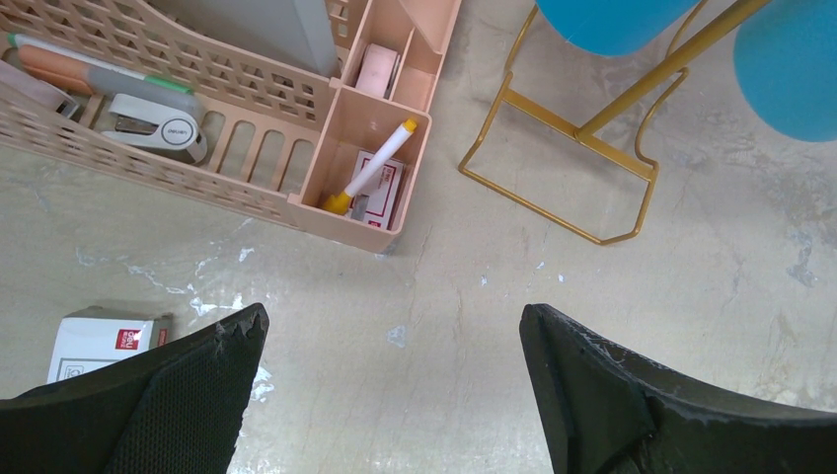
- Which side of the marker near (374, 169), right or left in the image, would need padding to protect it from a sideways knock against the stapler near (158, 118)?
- Left
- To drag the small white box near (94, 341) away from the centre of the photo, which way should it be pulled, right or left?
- Left
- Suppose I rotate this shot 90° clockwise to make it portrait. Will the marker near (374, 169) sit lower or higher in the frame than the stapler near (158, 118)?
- Lower
